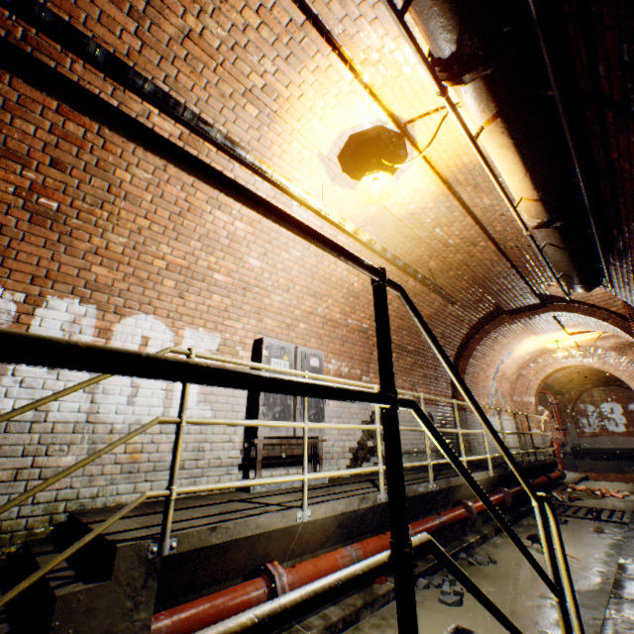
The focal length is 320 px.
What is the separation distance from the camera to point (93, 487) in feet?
9.68

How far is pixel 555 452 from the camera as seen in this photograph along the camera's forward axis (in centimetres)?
1044

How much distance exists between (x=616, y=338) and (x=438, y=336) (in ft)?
24.4

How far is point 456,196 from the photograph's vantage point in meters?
4.55

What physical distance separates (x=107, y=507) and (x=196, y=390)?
4.44 feet

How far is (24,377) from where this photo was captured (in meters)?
2.79

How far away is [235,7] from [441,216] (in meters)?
3.58

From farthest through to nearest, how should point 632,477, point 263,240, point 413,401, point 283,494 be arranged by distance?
point 632,477
point 263,240
point 283,494
point 413,401

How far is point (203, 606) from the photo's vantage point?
84.7 inches

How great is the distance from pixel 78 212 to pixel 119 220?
0.35 metres

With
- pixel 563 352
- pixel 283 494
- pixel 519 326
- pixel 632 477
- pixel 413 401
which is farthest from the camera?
pixel 632 477

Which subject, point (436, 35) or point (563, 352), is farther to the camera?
point (563, 352)

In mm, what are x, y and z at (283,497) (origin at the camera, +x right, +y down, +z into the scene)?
(-354, 1929, 3383)

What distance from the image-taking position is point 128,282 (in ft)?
11.5

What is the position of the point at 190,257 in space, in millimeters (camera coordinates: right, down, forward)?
(-1572, -746, 3945)

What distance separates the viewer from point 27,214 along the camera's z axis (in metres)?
2.94

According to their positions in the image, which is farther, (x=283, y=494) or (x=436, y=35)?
(x=283, y=494)

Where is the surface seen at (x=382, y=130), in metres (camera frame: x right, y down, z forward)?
(0.72, -2.05, 3.49)

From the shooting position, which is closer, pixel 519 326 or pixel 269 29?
pixel 269 29

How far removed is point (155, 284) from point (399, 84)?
336 centimetres

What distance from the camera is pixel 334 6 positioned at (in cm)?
254

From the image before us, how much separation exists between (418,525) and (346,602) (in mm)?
1597

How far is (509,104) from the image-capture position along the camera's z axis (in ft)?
6.66
